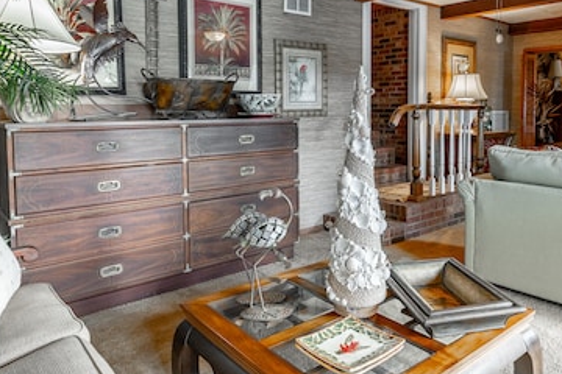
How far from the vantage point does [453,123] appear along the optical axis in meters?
4.17

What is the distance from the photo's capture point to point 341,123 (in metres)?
4.40

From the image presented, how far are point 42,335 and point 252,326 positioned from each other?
25.5 inches

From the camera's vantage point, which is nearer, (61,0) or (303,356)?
(303,356)

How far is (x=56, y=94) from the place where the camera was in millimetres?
2217

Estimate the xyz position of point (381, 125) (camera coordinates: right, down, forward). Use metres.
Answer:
(1.33, -0.81, 5.68)

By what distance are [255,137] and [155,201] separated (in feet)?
2.60

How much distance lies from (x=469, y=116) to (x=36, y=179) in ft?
12.0

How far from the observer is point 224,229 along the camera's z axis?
125 inches

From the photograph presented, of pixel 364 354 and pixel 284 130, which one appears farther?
pixel 284 130

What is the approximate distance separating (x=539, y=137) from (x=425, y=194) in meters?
4.91

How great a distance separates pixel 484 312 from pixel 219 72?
2762mm

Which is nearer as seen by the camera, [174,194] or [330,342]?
[330,342]

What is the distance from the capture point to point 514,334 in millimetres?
1464

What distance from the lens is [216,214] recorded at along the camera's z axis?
312cm

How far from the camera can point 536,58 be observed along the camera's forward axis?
6.65 meters

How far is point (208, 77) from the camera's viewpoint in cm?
353

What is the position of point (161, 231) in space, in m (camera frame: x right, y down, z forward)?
(-0.72, 0.26, 2.94)

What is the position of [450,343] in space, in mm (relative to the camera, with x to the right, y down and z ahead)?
(520, 471, 1371)

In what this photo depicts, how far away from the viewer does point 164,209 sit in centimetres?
293

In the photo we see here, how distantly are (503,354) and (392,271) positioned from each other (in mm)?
449

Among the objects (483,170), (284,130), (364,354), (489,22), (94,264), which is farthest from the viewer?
(489,22)

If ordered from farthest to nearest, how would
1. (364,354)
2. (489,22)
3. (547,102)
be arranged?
(547,102) → (489,22) → (364,354)
